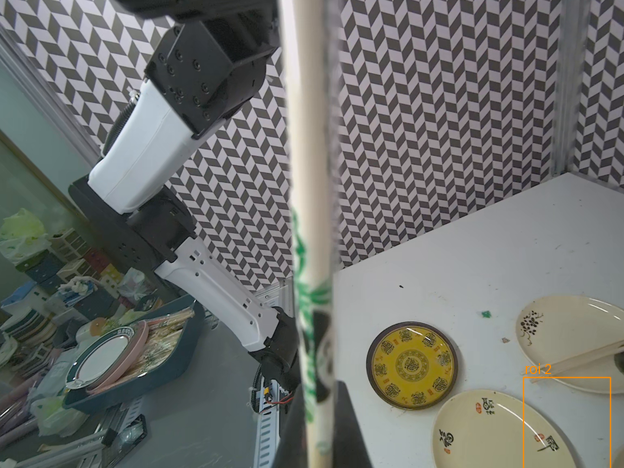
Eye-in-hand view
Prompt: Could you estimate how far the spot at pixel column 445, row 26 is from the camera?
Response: Around 537 mm.

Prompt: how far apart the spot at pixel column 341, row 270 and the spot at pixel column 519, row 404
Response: Around 425 mm.

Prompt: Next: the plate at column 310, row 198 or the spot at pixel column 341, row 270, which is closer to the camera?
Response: The plate at column 310, row 198.

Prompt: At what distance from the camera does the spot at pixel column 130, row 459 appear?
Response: Around 523 mm.

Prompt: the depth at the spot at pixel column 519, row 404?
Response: Around 367 mm.

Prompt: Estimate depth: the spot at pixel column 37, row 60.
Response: Around 496 mm.

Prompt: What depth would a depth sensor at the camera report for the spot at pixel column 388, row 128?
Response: Around 614 mm.

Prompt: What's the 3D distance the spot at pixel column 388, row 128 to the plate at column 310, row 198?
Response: Around 632 mm.

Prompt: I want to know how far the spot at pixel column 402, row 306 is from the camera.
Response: Around 573 mm.

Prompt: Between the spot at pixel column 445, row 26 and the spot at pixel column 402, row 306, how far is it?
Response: Around 519 mm.

